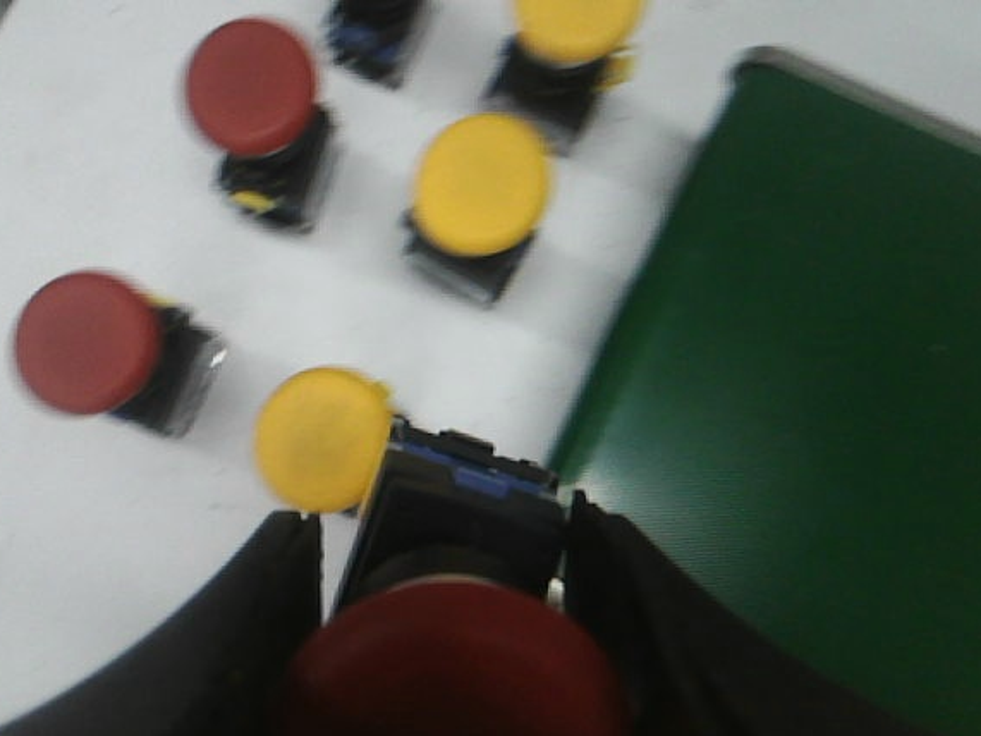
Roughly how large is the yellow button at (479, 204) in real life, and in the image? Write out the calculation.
True span: about 3.9 cm
Endpoints: (473, 255), (491, 114)
Apparent span = sqrt((491 - 473)^2 + (255 - 114)^2) = 142 px
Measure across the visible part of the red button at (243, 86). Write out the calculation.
True span: about 3.5 cm
Endpoints: (186, 86), (315, 86)
Apparent span = 315 - 186 = 129 px
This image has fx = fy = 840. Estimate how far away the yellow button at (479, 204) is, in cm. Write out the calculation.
Depth = focal length * true span / apparent span = 840 * 3.9 / 142 = 23.1 cm
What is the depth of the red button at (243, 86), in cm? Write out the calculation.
Depth = focal length * true span / apparent span = 840 * 3.5 / 129 = 22.8 cm
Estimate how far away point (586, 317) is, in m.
0.301
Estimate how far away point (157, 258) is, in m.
0.305
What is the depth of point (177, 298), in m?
0.303
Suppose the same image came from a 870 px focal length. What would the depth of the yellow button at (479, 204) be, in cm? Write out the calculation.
Depth = focal length * true span / apparent span = 870 * 3.9 / 142 = 23.9 cm
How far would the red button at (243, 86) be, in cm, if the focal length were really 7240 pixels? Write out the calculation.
Depth = focal length * true span / apparent span = 7240 * 3.5 / 129 = 196.4 cm
